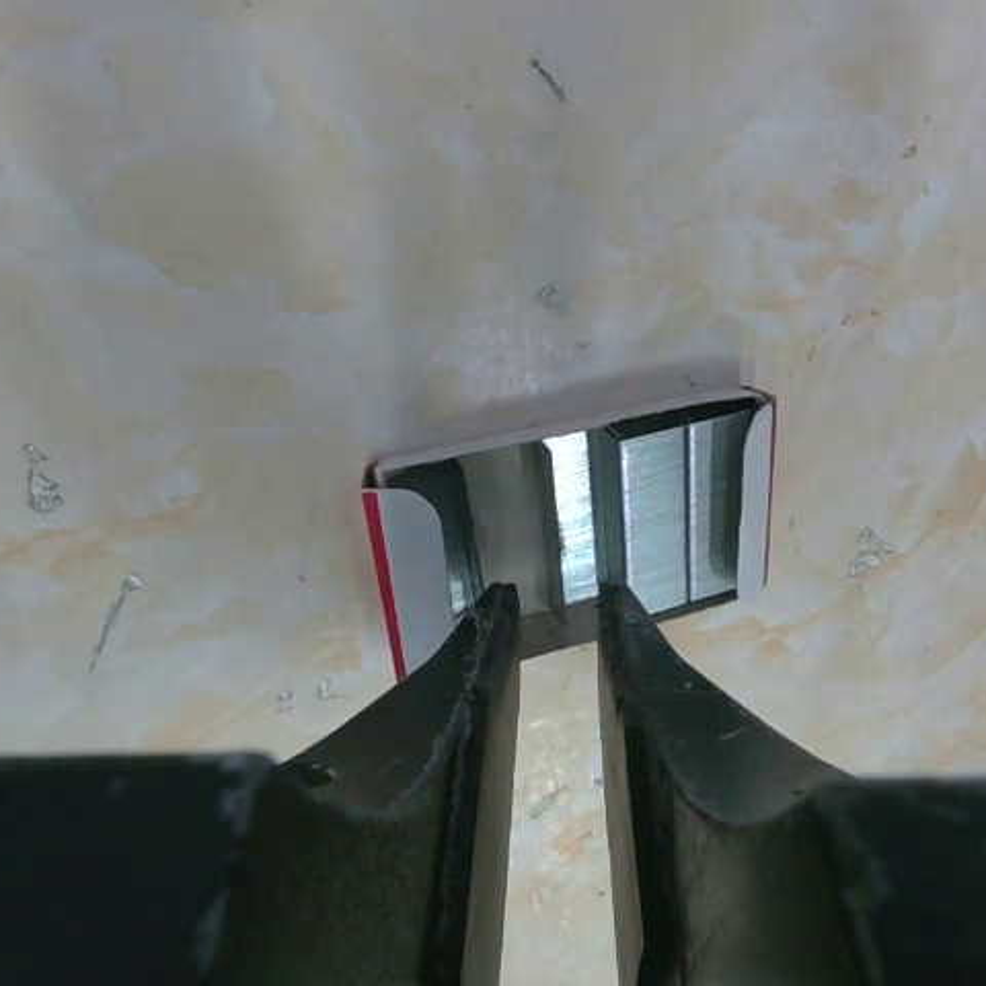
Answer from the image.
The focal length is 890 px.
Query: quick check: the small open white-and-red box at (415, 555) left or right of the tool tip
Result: Going by the photo, left.
